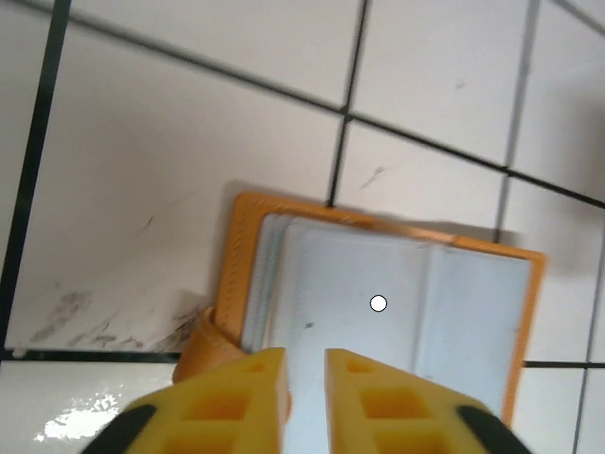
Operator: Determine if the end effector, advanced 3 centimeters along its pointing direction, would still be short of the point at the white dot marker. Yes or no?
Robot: yes
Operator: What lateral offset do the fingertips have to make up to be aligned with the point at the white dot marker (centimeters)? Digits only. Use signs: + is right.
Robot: +3.0
